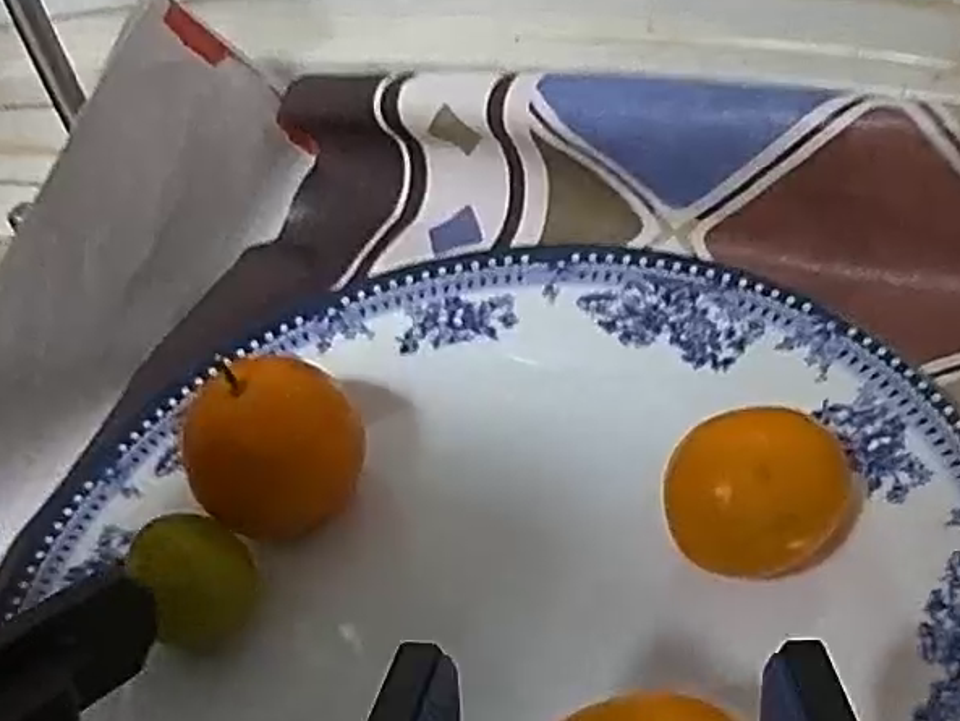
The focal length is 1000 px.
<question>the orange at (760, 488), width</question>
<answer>36 mm.</answer>
